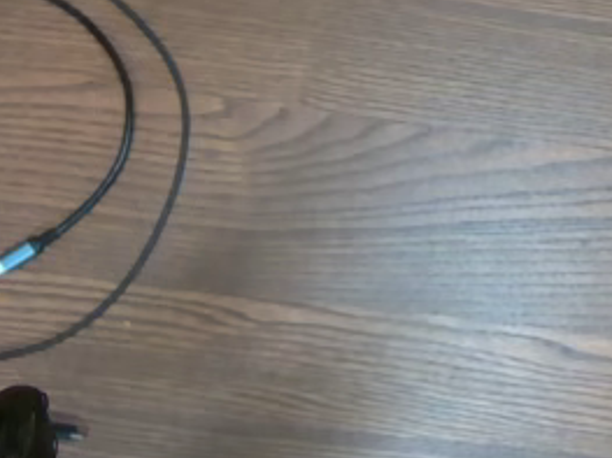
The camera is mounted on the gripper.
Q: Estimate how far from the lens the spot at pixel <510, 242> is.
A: 47.1 cm
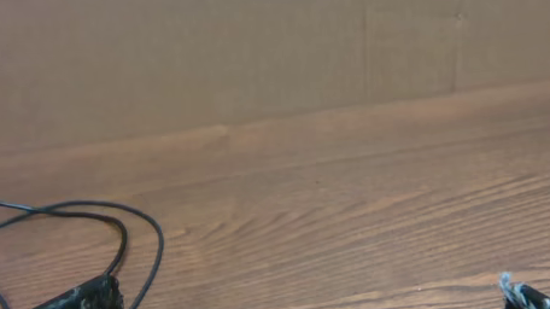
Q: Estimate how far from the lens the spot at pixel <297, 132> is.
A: 56.6 cm
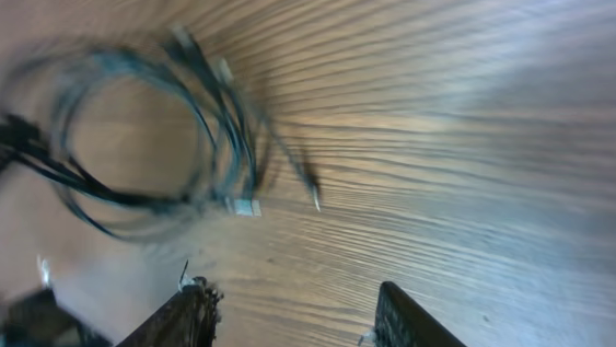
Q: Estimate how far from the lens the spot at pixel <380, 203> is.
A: 25.9 cm
